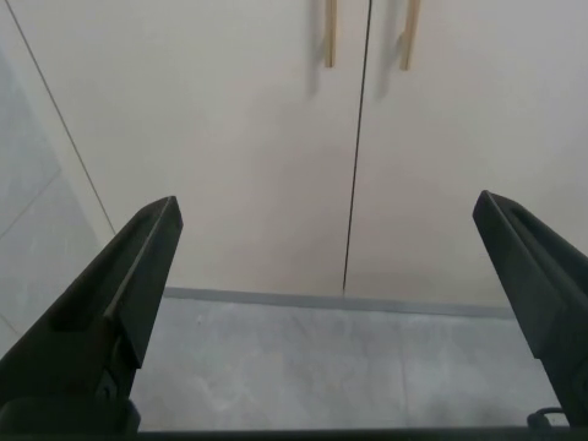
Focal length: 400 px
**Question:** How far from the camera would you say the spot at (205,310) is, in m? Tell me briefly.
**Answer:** Seen from the camera, the spot at (205,310) lies at a depth of 0.832 metres.

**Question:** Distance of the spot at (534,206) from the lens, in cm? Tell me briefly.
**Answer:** The range from the camera to the spot at (534,206) is 55.0 centimetres.

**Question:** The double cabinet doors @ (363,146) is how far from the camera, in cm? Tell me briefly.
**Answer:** From where the picture was taken, the double cabinet doors @ (363,146) is about 51.3 centimetres away.

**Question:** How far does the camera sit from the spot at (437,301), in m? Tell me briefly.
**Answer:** Measured from the camera, the spot at (437,301) is 0.716 metres away.

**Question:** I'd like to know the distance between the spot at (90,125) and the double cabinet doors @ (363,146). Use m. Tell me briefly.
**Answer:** The straight-line distance between the spot at (90,125) and the double cabinet doors @ (363,146) is 0.365 metres.

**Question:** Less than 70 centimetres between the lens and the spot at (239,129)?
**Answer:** yes

